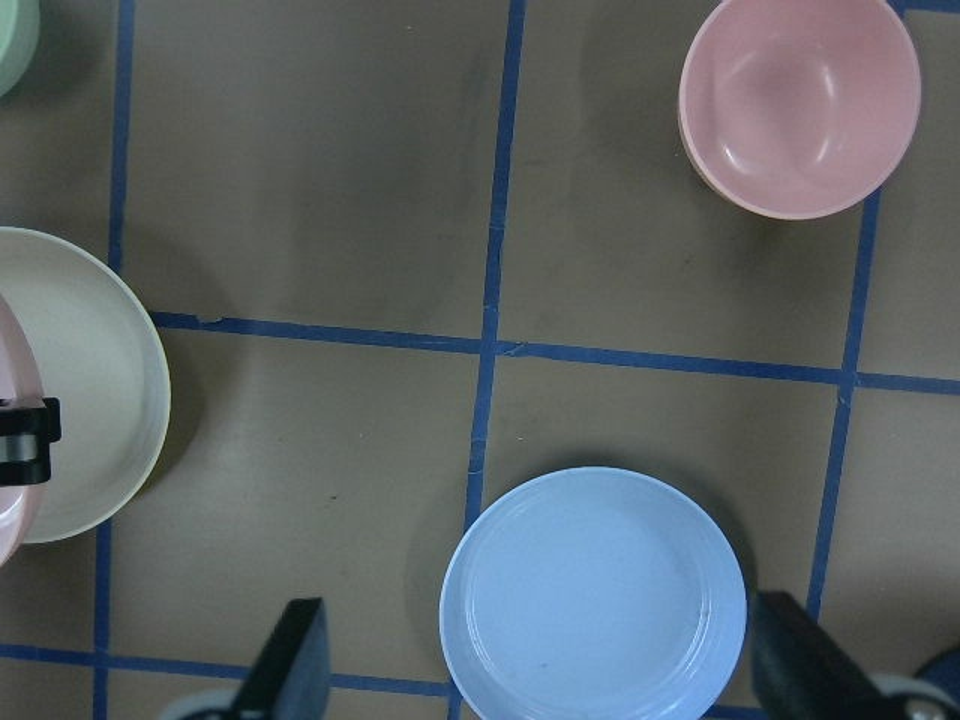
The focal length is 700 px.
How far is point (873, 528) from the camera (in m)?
0.47
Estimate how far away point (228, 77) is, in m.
0.44
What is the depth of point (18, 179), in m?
0.45
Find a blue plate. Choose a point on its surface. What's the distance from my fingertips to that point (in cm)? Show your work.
Where the fingertips would meet: pixel (534, 611), depth ≈ 16.0 cm
Blue plate: pixel (593, 593), depth ≈ 47.4 cm
Forward = object depth − fingertip depth = 47.4 − 16.0 = 31.4 cm
Right of the fingertips ≈ 6.3 cm
Down from the fingertips ≈ 10.1 cm
Distance = √(forward² + right² + down²) = √(31.4² + 6.3² + 10.1²) = 33.6 cm
